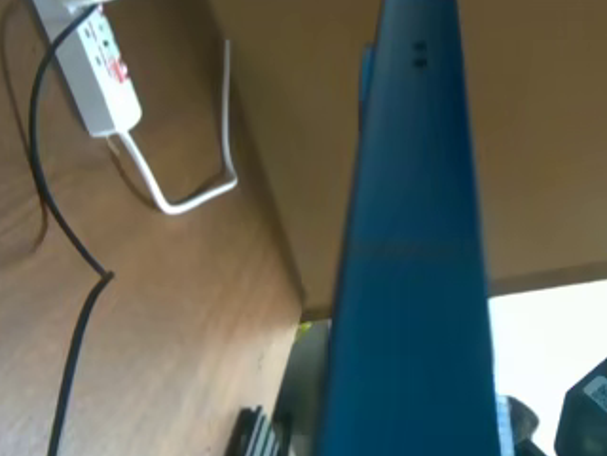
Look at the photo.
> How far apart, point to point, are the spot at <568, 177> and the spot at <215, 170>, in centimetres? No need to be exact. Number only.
50
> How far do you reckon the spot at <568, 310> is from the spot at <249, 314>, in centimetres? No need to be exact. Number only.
221
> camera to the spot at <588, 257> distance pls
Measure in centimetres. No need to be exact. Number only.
90
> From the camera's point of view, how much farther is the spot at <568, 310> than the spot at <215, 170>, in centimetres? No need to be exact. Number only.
182
